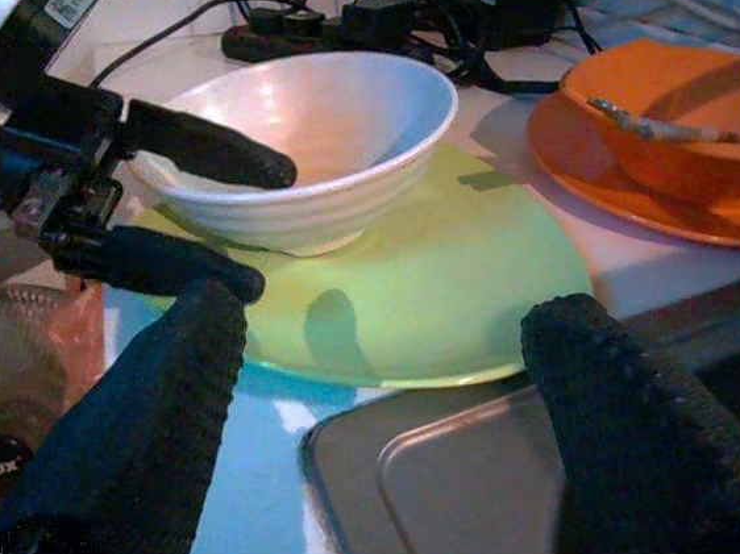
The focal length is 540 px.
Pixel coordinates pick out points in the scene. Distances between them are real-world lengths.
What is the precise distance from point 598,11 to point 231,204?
0.551m

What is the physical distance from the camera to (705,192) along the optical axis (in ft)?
1.011

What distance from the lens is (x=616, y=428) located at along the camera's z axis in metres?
0.074

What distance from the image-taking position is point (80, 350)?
0.429m

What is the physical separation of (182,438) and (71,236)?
139 mm

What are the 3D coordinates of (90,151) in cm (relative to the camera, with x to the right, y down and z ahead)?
(-9.9, -4.4, 18.3)

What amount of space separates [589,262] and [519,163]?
0.376 ft

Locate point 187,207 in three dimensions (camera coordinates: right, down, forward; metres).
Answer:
(-0.075, -0.029, 0.214)

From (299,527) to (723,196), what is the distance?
0.961ft

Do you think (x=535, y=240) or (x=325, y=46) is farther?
(x=325, y=46)

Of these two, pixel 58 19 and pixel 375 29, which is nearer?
pixel 58 19

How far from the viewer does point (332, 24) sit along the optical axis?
1.776 feet

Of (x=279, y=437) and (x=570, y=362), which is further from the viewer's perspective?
(x=279, y=437)

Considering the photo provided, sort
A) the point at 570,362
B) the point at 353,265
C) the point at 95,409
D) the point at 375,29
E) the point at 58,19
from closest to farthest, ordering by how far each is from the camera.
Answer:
the point at 95,409 < the point at 570,362 < the point at 58,19 < the point at 353,265 < the point at 375,29

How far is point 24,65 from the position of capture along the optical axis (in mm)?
150

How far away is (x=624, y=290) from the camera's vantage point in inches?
10.65

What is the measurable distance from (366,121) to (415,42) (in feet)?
0.944

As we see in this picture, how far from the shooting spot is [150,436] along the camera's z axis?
0.062 meters

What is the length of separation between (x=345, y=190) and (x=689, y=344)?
17.0cm

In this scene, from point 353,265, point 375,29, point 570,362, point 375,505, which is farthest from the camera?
point 375,29

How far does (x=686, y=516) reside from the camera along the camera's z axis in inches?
2.44

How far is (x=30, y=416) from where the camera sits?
29.87 inches

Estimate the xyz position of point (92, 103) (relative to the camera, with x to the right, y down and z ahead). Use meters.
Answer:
(-0.106, -0.067, 0.197)
